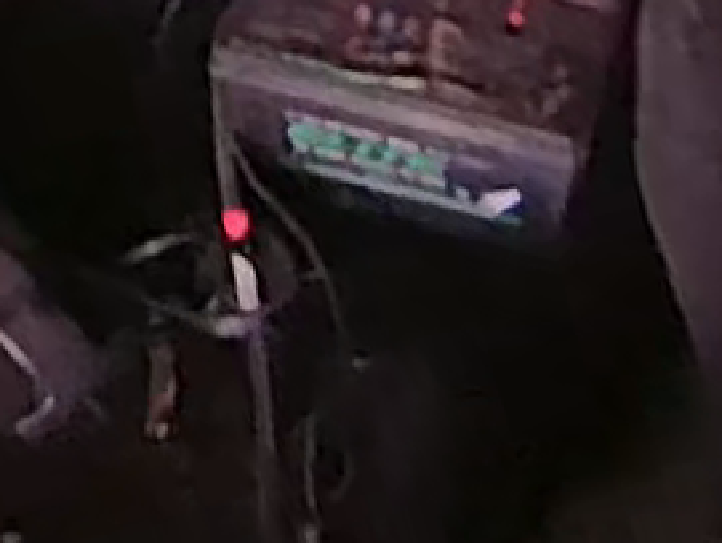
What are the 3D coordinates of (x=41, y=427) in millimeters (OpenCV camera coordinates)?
(-176, 86, 1016)

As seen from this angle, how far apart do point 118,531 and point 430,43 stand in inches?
13.70

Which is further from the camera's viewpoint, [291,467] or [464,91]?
[291,467]

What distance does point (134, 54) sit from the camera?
1.09 meters

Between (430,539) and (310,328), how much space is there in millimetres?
141

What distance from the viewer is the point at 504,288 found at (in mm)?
1014

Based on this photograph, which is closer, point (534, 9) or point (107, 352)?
point (534, 9)

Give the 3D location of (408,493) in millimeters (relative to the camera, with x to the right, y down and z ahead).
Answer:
(28, 128, 1047)

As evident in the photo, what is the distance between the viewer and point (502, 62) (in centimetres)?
89.5

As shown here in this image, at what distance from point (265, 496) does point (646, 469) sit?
0.702 feet

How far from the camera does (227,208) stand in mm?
1018

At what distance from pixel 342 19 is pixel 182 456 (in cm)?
28.2

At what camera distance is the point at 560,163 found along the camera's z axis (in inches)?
36.31

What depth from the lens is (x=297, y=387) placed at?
104.1 cm

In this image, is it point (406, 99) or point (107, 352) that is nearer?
point (406, 99)

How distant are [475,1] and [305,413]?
267 mm

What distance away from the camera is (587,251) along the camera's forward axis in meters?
0.99

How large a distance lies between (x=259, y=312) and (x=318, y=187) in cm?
7.7

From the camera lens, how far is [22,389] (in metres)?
1.01

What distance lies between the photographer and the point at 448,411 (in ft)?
3.41

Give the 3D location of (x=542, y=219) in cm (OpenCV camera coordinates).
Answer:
(10.0, -2.9, 99.6)
